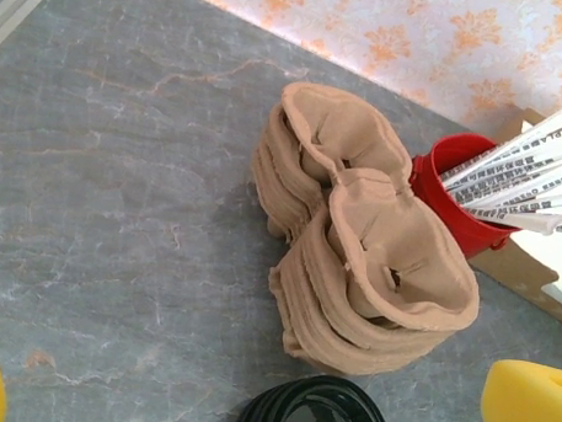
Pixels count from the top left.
Is pixel <64, 116> or is pixel <422, 137> the farther one from the camera?
[A] pixel <64, 116> [B] pixel <422, 137>
[B]

Need depth of pixel <418, 174> from the camera.
[A] 15.9 inches [B] 28.6 inches [C] 51.6 inches [D] 93.0 inches
[A]

distance from camera to pixel <310, 326>?
[A] 3.4 inches [B] 12.7 inches [C] 6.6 inches [D] 24.5 inches
[B]

Range to pixel <427, 226>?
[A] 3.8 inches [B] 2.0 inches [C] 7.2 inches [D] 13.9 inches
[D]

Please estimate how far pixel <427, 226> lies from pixel <128, 271>.
[A] 4.5 inches [B] 9.0 inches
[B]

Can you tell how far pixel <183, 421> is from the camera?
[A] 13.4 inches [B] 8.8 inches
[A]

please estimate depth for pixel <128, 271>
[A] 3.1 inches [B] 14.8 inches [C] 32.0 inches [D] 6.8 inches
[B]

